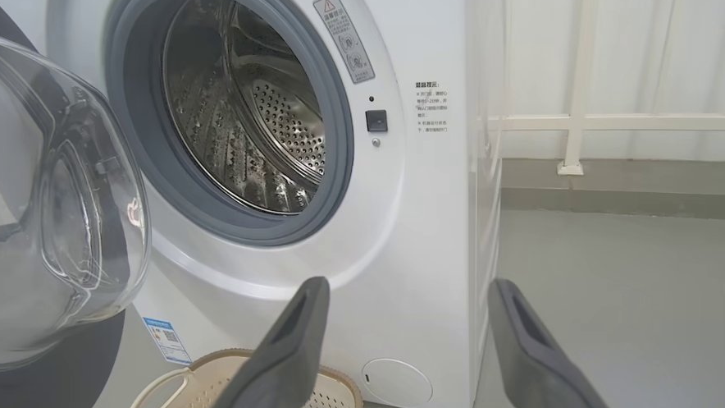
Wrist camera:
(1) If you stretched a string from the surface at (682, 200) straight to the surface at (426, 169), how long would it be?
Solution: 99.2 centimeters
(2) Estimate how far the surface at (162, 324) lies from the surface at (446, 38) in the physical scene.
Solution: 67.4 centimeters
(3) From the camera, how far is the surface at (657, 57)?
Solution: 105.2 centimeters
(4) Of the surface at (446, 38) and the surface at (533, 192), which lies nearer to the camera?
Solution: The surface at (446, 38)
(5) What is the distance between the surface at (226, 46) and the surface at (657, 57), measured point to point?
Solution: 106.2 centimeters
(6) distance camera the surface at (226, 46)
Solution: 84.0 centimeters
